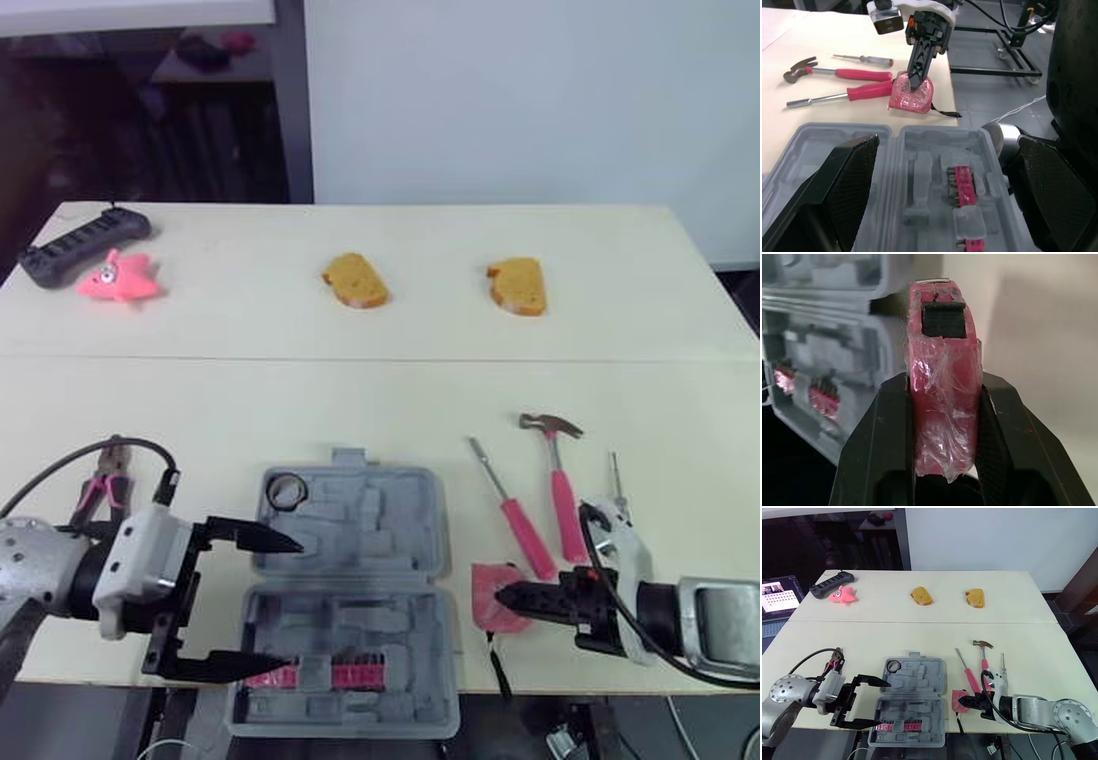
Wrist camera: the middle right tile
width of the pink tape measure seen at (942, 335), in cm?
about 1.8 centimeters

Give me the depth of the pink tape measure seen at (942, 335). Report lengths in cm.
about 7.5 centimeters

